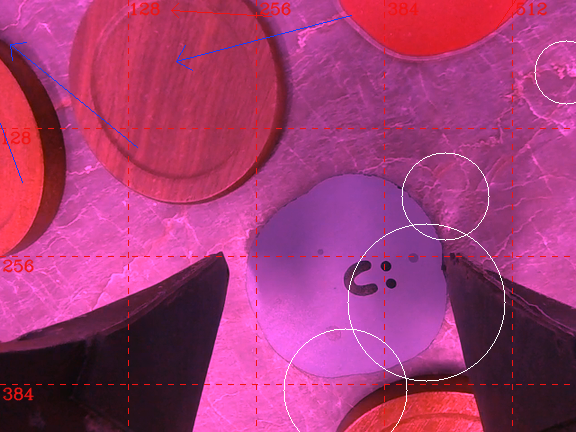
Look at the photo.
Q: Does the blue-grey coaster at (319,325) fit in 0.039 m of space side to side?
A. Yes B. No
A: B
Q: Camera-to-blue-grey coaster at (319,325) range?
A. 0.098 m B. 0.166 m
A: B
